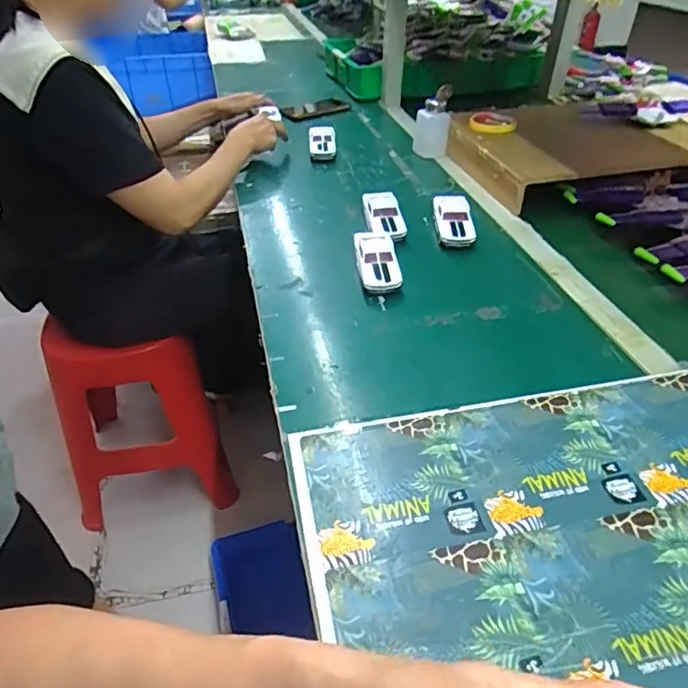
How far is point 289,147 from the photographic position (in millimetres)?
1159

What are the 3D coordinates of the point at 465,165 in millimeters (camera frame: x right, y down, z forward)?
(225, -331, 1023)

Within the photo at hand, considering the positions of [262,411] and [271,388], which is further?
[262,411]

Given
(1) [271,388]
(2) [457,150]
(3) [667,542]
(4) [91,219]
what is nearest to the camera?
(3) [667,542]

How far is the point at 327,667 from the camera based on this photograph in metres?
0.250

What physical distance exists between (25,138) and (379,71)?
86.3cm

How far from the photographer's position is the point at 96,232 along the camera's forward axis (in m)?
0.939

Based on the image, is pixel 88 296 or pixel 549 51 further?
pixel 549 51

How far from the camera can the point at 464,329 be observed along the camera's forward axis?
2.157 feet

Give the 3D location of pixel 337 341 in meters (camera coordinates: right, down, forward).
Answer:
(-0.007, -0.002, 0.650)

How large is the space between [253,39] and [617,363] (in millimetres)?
1855

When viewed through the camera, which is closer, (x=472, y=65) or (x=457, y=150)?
(x=457, y=150)

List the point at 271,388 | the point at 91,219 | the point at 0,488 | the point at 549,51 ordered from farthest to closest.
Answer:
the point at 549,51 > the point at 91,219 > the point at 0,488 > the point at 271,388

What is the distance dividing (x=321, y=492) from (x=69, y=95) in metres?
0.662

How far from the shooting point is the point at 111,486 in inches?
52.29

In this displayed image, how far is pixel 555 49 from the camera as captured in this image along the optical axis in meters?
1.337

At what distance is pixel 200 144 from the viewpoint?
170.2cm

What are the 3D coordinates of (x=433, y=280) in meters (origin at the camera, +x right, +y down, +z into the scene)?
(0.124, -0.088, 0.754)

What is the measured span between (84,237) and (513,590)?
0.880 meters

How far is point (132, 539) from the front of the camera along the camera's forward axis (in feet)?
4.438

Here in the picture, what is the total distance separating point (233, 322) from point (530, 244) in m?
0.676

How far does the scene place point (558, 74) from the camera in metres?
1.407

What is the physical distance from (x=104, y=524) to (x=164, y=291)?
0.628m
